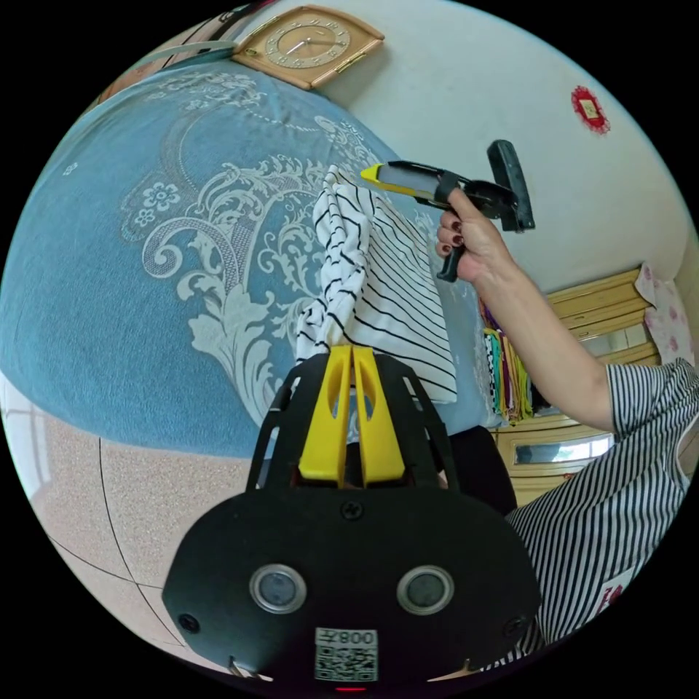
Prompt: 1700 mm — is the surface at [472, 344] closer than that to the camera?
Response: Yes

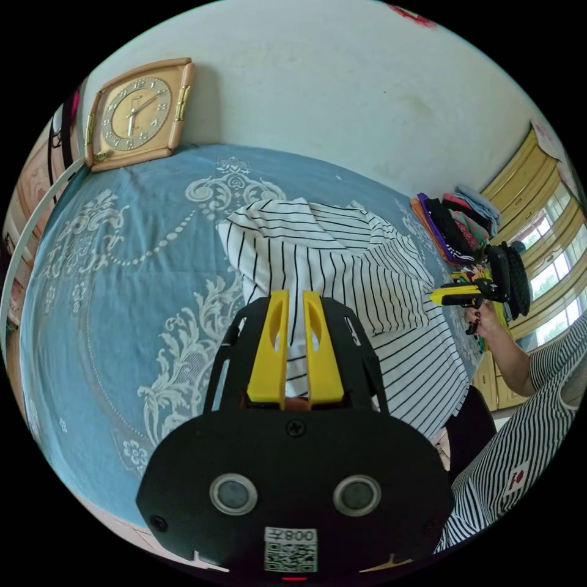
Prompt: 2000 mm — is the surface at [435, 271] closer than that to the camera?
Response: Yes

